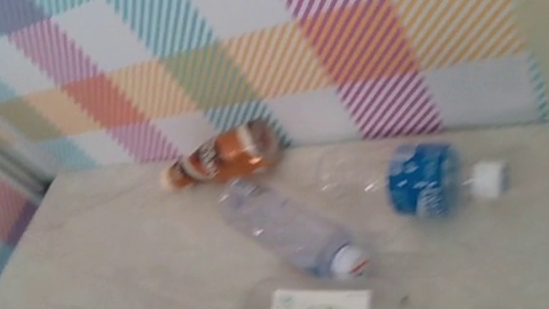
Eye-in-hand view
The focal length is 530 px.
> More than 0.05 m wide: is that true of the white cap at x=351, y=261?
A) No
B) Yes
A
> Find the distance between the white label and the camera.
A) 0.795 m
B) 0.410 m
B
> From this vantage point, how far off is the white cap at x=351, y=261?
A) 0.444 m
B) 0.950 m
A
